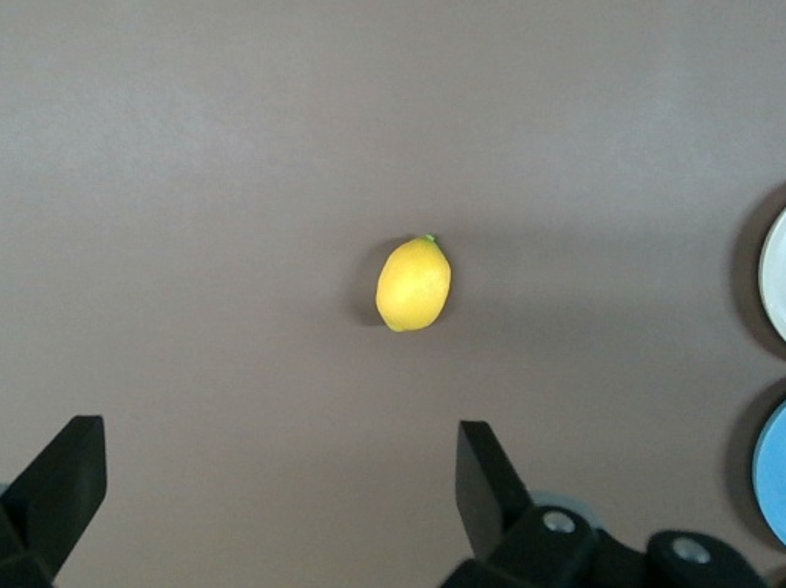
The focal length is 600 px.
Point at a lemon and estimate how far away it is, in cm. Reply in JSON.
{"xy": [413, 286], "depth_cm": 53.2}
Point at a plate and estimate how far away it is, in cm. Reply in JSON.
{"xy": [783, 278], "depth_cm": 57.8}
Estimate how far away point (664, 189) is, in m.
0.585
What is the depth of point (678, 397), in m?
0.600
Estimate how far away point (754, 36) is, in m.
0.576
